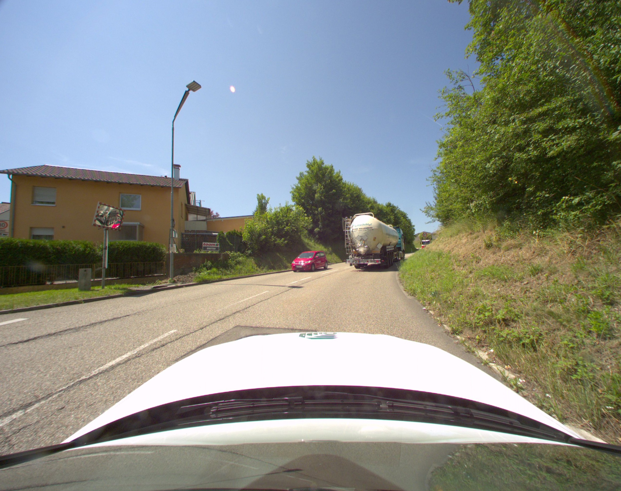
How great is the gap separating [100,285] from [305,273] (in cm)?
1038

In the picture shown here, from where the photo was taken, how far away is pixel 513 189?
6.35m

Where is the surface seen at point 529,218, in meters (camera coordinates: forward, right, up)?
(5.39, 4.97, 0.59)

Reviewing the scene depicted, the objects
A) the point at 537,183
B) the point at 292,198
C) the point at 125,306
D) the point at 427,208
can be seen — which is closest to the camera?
the point at 537,183

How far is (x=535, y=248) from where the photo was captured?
468cm

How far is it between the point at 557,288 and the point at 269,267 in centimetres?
1615

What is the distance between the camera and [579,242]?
3.74 m

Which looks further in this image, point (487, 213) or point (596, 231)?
point (487, 213)

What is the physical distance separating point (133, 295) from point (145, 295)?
1.23ft

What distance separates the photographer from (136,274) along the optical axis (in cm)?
1175

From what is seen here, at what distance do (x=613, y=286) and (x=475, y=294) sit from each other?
1958 mm

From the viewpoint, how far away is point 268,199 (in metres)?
22.6

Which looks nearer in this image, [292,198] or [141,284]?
[141,284]

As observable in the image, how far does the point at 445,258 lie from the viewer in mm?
8196

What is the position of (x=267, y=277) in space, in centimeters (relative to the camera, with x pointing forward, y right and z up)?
(1437, -290, -200)

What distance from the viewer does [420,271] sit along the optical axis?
9.05 metres

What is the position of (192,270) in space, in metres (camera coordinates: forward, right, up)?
(13.02, -6.87, -1.43)

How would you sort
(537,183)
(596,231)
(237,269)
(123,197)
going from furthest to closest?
1. (123,197)
2. (237,269)
3. (537,183)
4. (596,231)

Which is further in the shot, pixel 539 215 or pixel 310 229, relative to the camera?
pixel 310 229

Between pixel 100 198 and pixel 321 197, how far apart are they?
71.8 ft

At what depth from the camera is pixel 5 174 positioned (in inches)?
568

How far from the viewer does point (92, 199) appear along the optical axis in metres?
16.5

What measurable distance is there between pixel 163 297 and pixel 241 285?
3328mm
